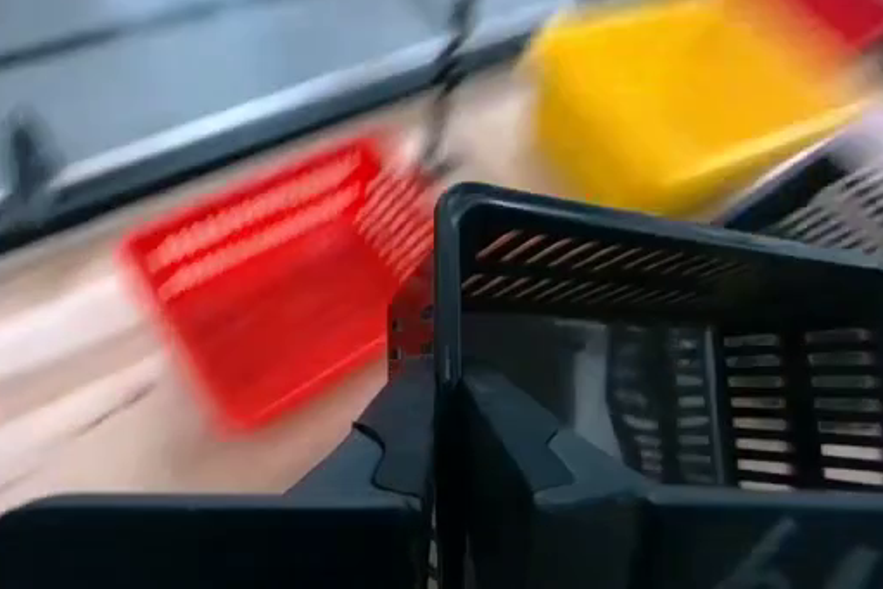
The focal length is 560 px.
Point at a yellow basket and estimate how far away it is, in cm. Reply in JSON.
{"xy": [681, 101], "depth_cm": 37.1}
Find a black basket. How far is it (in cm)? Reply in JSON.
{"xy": [755, 394], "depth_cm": 18.3}
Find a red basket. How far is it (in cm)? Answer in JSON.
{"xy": [272, 268], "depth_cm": 32.1}
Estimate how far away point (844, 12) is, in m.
0.50
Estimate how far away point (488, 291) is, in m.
0.15
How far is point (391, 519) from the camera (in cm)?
3.4
